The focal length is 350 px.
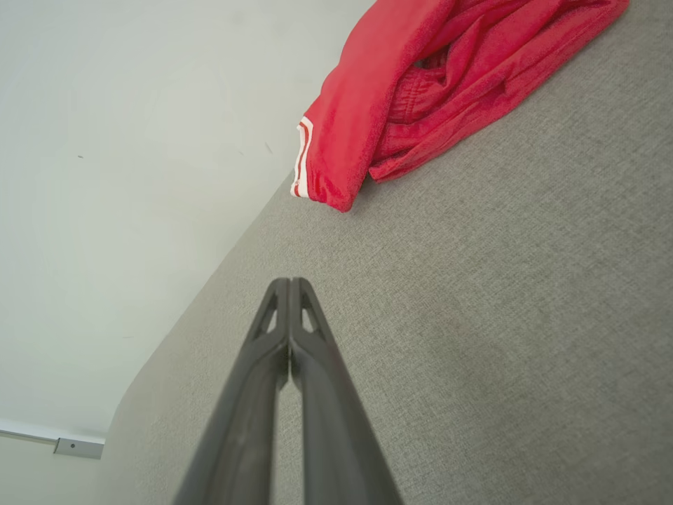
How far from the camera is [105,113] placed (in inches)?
18.59

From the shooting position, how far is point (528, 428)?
13.8cm

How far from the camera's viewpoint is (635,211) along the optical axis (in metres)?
0.143

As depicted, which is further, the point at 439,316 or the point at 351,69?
the point at 351,69

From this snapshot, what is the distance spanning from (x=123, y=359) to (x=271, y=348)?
34.96 inches

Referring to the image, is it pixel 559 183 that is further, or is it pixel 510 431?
pixel 559 183

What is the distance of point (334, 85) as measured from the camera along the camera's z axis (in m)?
0.258

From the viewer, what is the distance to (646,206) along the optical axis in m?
0.142

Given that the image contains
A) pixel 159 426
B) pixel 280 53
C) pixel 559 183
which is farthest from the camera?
pixel 280 53

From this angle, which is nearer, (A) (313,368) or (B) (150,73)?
(A) (313,368)

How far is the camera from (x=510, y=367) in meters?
0.152

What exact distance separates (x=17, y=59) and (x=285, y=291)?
1.870 feet

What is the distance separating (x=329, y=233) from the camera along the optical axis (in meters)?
0.281

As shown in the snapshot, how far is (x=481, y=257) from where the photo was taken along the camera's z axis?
180 mm

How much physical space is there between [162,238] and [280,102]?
0.327 meters

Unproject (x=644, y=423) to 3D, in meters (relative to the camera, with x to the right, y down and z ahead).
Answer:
(0.099, 0.055, 0.117)

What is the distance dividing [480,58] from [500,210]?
91mm

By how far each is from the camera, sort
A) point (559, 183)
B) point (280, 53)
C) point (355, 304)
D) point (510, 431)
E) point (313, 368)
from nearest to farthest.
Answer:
point (313, 368) < point (510, 431) < point (559, 183) < point (355, 304) < point (280, 53)

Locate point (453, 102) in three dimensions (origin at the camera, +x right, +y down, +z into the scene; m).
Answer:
(0.067, -0.086, 0.206)

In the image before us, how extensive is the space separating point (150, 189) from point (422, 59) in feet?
1.643

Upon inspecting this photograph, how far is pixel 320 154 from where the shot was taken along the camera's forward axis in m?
0.250

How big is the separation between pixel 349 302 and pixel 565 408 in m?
0.126

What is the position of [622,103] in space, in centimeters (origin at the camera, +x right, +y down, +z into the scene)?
(12.8, -6.7, 16.4)
